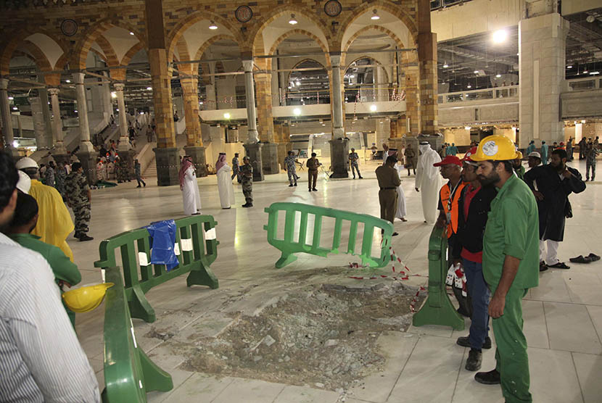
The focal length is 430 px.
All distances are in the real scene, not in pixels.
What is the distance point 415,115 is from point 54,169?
16670mm

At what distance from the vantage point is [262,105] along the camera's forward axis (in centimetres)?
2214

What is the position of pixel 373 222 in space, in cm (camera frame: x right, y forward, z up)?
(86, 511, -25)

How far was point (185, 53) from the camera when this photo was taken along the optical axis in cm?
2220

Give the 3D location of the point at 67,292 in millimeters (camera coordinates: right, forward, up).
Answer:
(-1014, 1867, -395)

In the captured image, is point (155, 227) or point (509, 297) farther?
point (155, 227)

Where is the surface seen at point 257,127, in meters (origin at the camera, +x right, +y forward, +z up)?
(-2.39, 23.83, 4.07)

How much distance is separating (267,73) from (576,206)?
16425 millimetres

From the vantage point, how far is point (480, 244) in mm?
3025

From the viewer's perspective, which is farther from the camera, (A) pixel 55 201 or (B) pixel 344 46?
(B) pixel 344 46

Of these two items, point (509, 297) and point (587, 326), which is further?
point (587, 326)

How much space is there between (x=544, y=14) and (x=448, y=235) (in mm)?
21563

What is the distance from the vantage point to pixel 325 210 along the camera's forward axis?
538 cm

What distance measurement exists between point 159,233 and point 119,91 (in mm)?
20933

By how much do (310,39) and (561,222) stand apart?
81.7ft

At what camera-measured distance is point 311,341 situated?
3701 millimetres

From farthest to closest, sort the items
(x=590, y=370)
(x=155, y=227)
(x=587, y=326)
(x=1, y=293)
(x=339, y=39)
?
(x=339, y=39) > (x=155, y=227) > (x=587, y=326) > (x=590, y=370) > (x=1, y=293)

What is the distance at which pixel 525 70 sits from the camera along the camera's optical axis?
70.4 ft

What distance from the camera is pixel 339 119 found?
1895 centimetres

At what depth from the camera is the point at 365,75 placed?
39.9 metres

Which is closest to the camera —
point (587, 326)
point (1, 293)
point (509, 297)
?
point (1, 293)

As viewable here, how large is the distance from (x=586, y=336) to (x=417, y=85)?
66.5 ft

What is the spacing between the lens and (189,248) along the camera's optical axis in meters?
4.77
